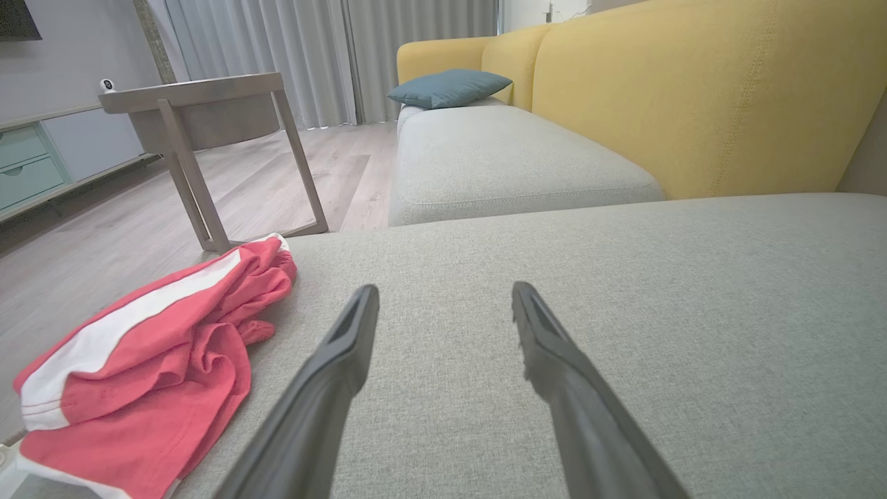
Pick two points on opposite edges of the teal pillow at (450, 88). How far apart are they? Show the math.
Actual size ≈ 63.4 cm
Endpoints: (389, 97), (510, 80)
Apparent size = √((510 − 389)² + (97 − 80)²) = 122 px
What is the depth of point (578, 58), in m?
1.075
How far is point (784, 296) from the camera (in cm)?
27.7
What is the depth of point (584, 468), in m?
0.060
